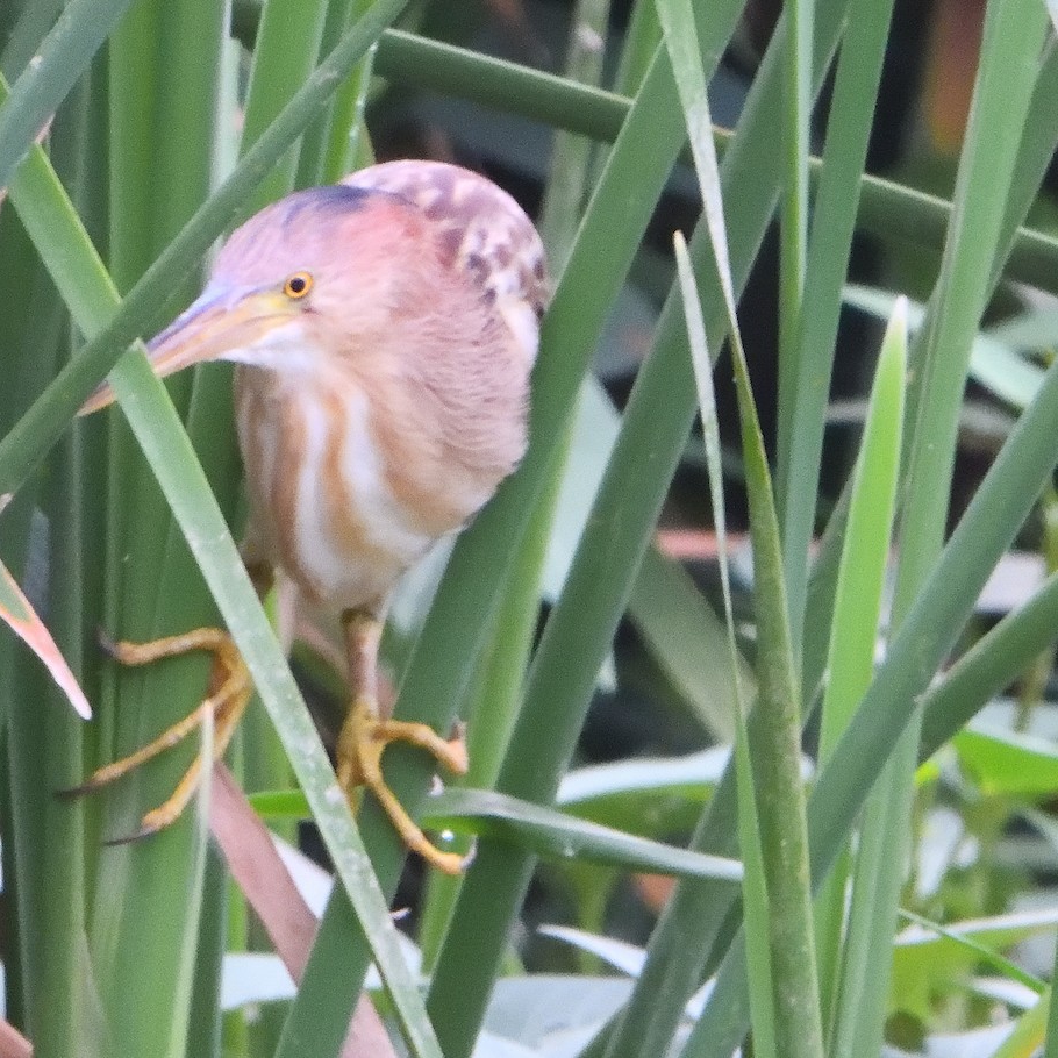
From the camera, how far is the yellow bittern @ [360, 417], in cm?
65.3 cm.
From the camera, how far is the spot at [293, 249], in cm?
59.7 cm.
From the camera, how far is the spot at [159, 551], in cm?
53.3 cm.
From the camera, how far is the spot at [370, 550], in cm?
67.0 cm.
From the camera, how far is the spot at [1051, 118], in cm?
52.8 cm.
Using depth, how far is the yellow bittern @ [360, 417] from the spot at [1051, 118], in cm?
18.1 cm.
